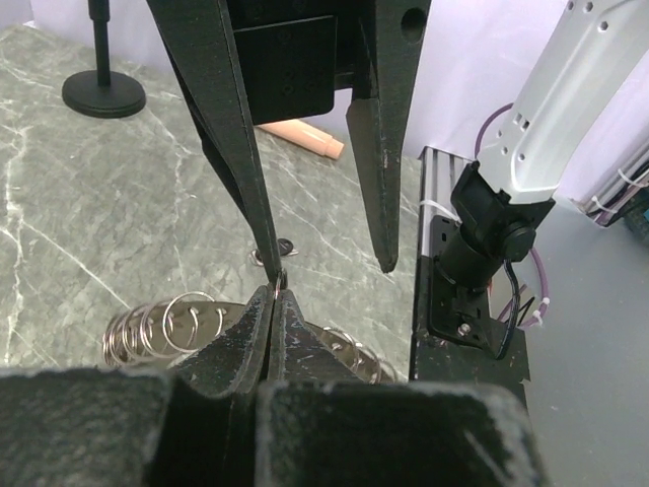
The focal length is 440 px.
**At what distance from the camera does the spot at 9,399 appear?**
31 millimeters

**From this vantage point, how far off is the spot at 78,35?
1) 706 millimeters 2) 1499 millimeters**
1

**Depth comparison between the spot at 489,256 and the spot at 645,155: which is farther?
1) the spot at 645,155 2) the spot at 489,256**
1

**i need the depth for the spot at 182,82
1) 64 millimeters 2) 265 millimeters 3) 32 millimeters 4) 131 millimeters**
4

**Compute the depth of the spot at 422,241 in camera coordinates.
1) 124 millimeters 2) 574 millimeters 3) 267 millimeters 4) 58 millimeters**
2

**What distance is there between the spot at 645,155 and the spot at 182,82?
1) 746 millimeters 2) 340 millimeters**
1

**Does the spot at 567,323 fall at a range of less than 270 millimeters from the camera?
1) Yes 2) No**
2

